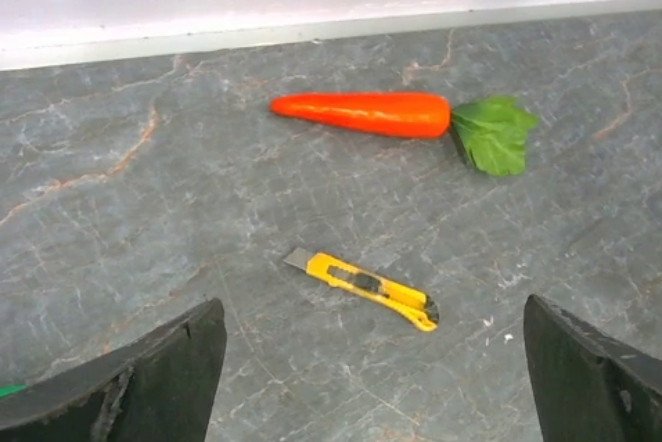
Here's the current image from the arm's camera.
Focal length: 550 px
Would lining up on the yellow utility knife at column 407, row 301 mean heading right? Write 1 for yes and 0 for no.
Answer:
1
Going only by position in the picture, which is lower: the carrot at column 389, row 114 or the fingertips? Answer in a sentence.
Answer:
In the picture, the fingertips appear lower than the carrot at column 389, row 114.
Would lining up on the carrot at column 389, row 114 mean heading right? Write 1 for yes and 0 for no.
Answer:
1
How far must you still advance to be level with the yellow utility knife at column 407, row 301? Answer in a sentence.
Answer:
The forward distance from the fingertips along the gripper's pointing direction to the yellow utility knife at column 407, row 301 is 19.7cm.
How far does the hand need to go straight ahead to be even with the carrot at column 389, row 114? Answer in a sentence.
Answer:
Looking down the gripper's axis, the fingertips are behind the carrot at column 389, row 114 by 35.3cm.
